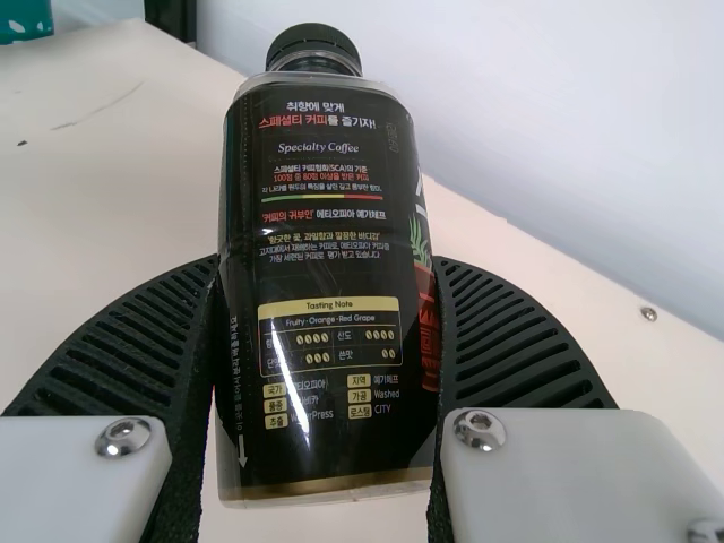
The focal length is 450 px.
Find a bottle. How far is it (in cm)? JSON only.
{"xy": [328, 372], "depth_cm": 9.1}
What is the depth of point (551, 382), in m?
0.08
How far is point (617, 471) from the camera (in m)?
0.06
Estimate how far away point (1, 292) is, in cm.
24.9
